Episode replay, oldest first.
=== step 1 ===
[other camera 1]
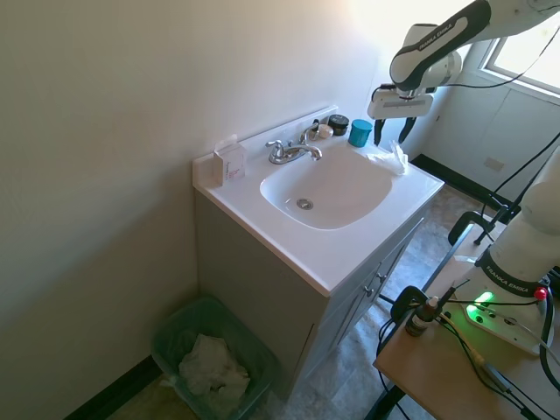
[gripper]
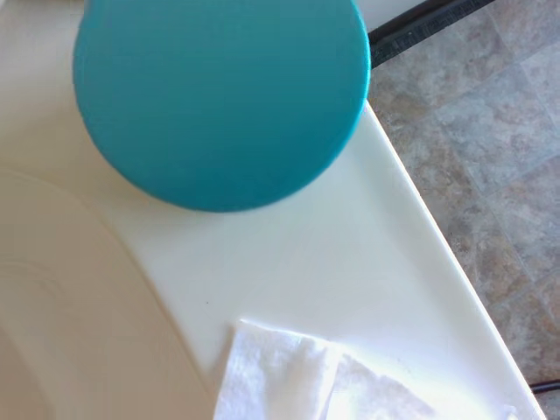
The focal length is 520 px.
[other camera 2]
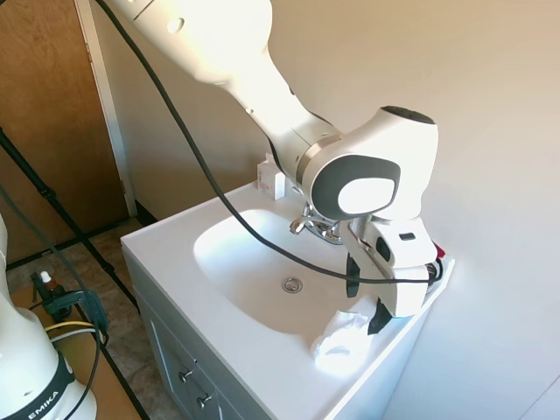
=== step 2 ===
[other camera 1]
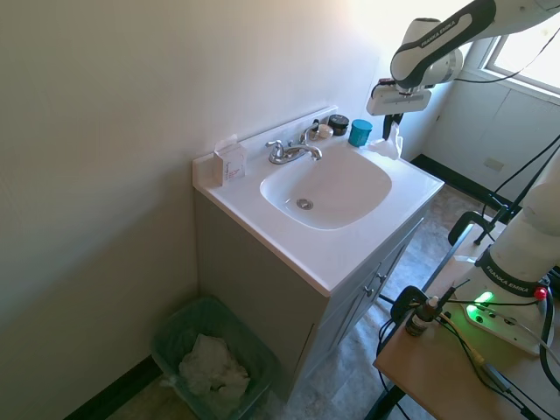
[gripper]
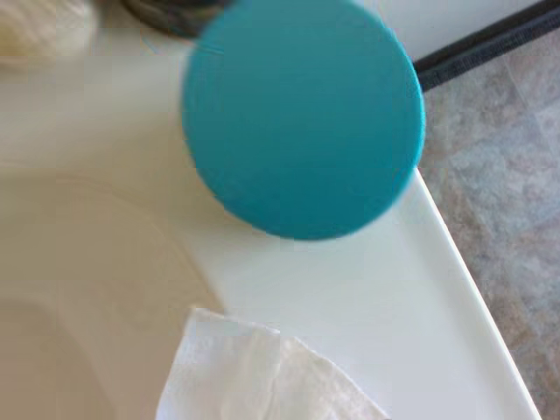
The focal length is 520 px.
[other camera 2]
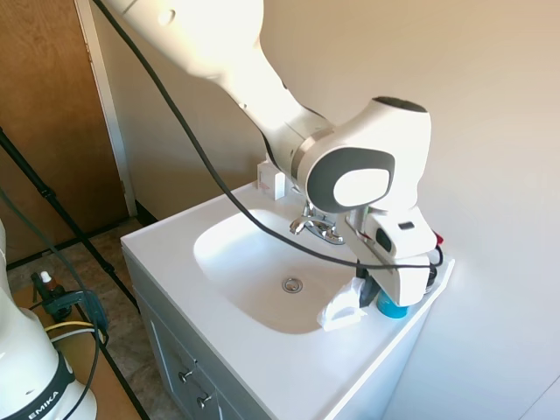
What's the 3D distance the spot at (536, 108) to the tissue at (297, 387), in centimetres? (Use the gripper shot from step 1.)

Close to 109.5 cm.

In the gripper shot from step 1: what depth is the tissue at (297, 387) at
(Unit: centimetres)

That's 20.4 cm.

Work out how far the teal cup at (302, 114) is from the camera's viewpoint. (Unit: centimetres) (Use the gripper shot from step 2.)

The teal cup at (302, 114) sits about 15.9 cm away.

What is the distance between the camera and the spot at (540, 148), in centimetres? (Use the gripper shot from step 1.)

The camera is 112.2 cm from the spot at (540, 148).

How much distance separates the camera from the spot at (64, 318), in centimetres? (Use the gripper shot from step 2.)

Close to 22.9 cm.

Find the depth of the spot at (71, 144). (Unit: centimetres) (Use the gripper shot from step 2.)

Estimated at 23.1 cm.

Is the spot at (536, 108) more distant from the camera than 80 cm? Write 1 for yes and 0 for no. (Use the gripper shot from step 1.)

1

